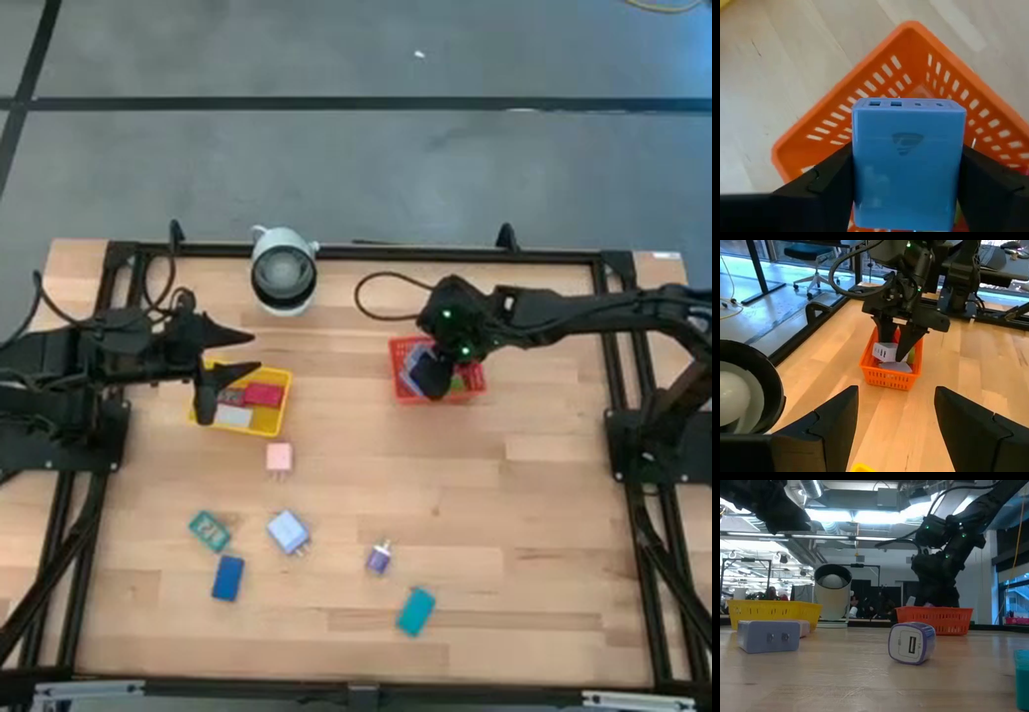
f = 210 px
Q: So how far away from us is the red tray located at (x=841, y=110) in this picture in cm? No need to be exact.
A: about 13 cm
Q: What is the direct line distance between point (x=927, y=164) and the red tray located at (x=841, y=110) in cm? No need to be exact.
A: about 7 cm
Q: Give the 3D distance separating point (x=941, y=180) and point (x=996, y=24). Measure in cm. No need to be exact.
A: about 13 cm
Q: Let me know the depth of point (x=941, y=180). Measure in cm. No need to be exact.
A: about 8 cm
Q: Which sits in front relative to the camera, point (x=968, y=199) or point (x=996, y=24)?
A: point (x=968, y=199)
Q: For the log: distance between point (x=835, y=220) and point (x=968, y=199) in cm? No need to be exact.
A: about 5 cm
